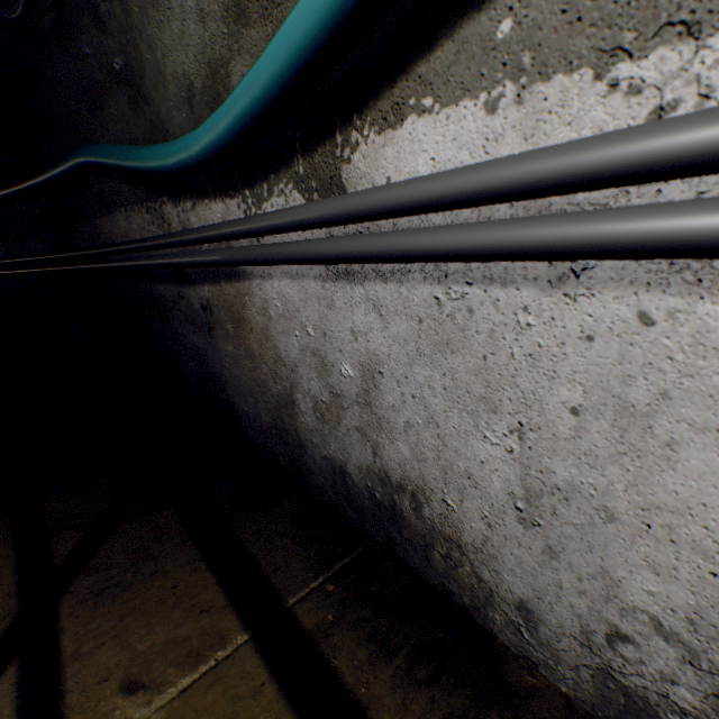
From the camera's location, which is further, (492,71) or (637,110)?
(492,71)

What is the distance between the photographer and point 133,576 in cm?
128

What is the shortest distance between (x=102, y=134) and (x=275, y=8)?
62.0 inches

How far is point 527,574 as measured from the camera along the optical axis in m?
0.86

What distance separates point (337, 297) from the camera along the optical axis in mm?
1116

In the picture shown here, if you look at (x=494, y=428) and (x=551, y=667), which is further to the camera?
(x=551, y=667)

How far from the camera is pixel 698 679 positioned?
2.08ft

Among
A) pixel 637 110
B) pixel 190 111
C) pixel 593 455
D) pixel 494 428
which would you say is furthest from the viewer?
pixel 190 111

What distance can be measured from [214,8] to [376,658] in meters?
1.94

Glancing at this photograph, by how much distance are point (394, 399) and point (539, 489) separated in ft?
1.41

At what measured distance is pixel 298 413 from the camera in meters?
1.51

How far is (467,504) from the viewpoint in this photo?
0.94 m

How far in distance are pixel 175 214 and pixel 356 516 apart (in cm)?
168

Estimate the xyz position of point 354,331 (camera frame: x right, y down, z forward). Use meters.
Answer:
(-0.02, -0.08, 1.11)

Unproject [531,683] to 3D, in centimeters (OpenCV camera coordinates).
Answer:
(43, 80, 89)

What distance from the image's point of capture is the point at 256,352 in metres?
1.62

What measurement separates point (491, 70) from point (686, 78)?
28cm

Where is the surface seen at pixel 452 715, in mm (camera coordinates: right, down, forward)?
(217, 833, 842)

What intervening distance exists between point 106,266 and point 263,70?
5.98 ft

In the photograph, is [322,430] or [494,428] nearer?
[494,428]

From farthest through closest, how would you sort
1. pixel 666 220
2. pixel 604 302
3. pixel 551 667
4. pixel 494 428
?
pixel 551 667, pixel 494 428, pixel 604 302, pixel 666 220

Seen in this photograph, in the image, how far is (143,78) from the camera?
61.8 inches

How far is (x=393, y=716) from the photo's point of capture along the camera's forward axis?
2.78ft
